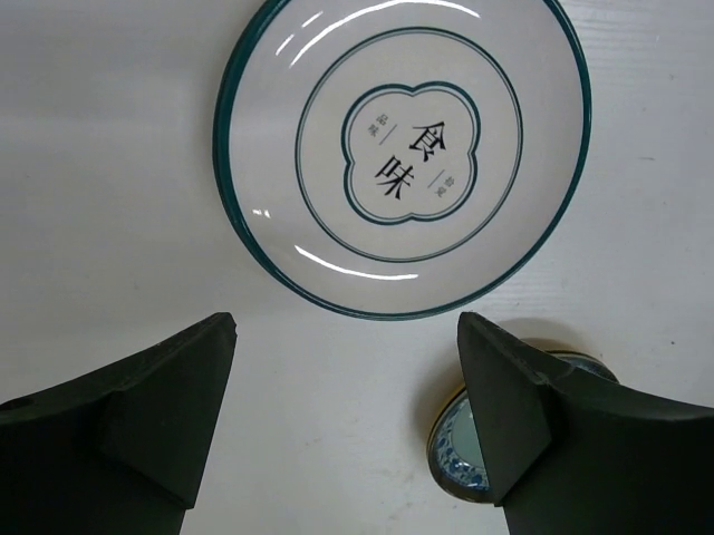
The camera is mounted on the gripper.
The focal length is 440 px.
Question: From where this photo was taken, how far away is the spot at pixel (205, 255)?
Answer: The spot at pixel (205, 255) sits about 23.8 centimetres away.

Question: Depth estimate for the small patterned plate located at (456, 451), please.
Answer: 33.3 centimetres or so.

Question: i need the depth for the white ringed plate located at (408, 149)
Answer: That's 21.9 centimetres.

Question: quick check: the spot at pixel (239, 301) or the spot at pixel (279, 177) closer to cam?
Answer: Pretty sure it's the spot at pixel (279, 177).

Question: Does the spot at pixel (572, 114) fall at a range of less than 10 centimetres from the camera?
Answer: no

Question: Judge whether the spot at pixel (449, 188) lies more than 10 centimetres away from the camera.
Answer: yes

Question: i need the depth for the spot at pixel (134, 79)
Answer: About 19.3 centimetres.

